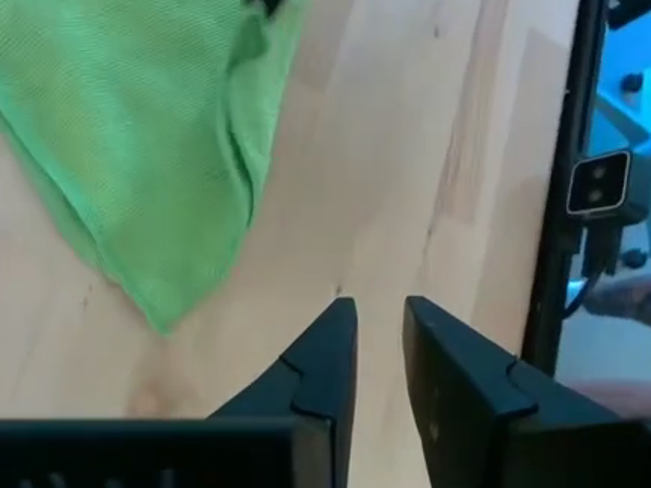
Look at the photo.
At what distance from the camera does the surface at (168, 6) appear, in cm? Say it as you would aloud.
Twenty-eight centimetres

how far away is the surface at (372, 153) from the camera in this shot
Use cm. Say it as you would aloud.
Thirty-one centimetres

please estimate depth for the surface at (201, 310)
Use cm. Say it as you would aloud.
Twenty-six centimetres

Answer this for the image: the surface at (547, 265) closer to the camera than the surface at (373, 268)? Answer yes or no.
No

Depth of the surface at (274, 216) from the viewer, in cm? Say it as you would aloud.
Twenty-eight centimetres

How far back from the lens is the surface at (538, 234), in cm? Say it as you would aloud.
Thirty-six centimetres

